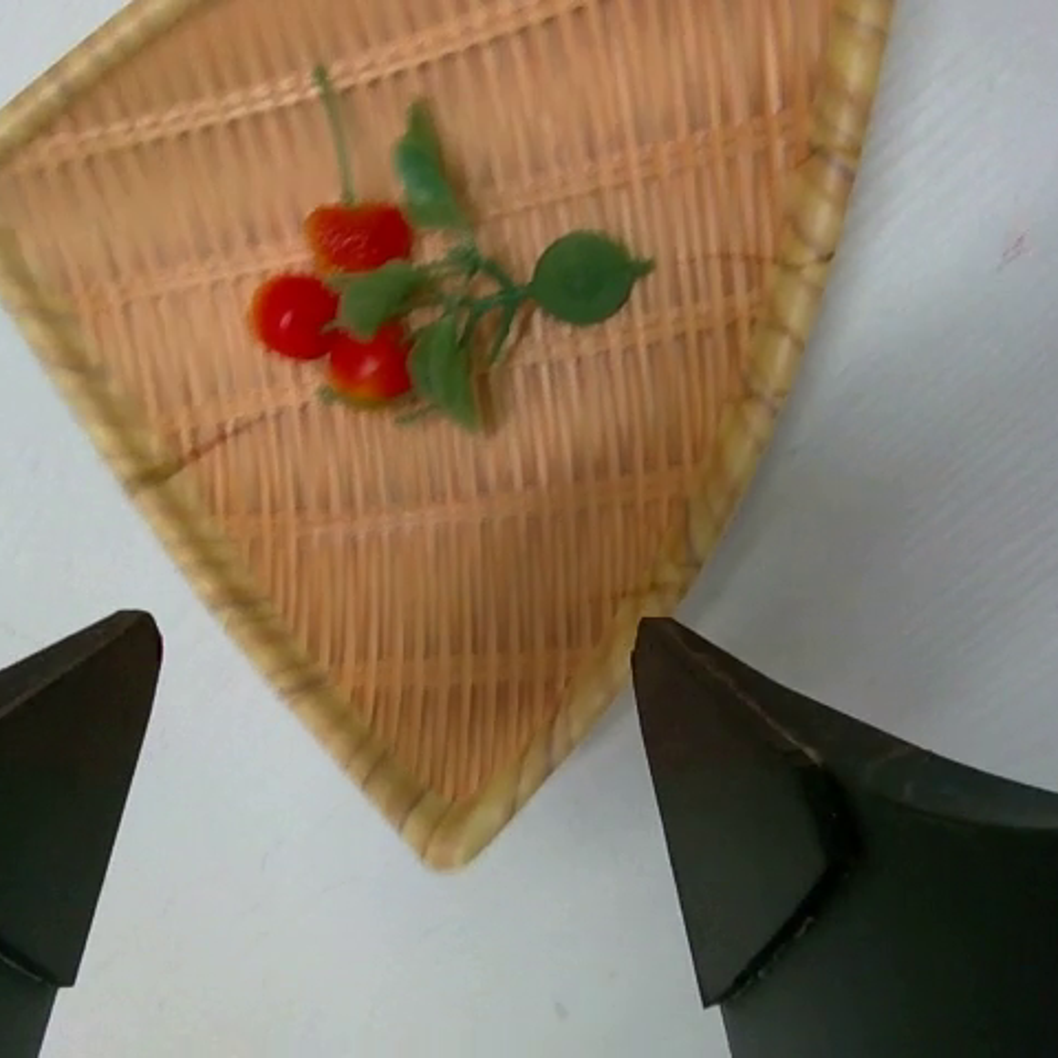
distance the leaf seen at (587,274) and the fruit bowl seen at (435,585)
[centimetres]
8.9 cm
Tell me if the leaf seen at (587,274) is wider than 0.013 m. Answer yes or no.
Yes
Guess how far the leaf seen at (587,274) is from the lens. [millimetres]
209 mm
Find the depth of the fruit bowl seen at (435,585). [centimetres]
23.6 cm
